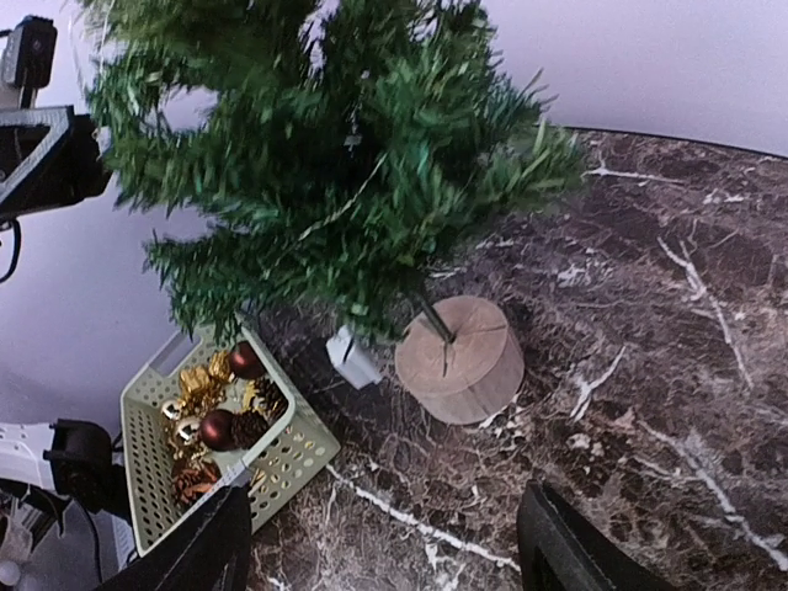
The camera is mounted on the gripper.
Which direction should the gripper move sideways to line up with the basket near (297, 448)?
left
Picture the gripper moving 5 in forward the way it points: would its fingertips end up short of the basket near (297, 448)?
yes
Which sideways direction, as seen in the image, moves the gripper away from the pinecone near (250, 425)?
right
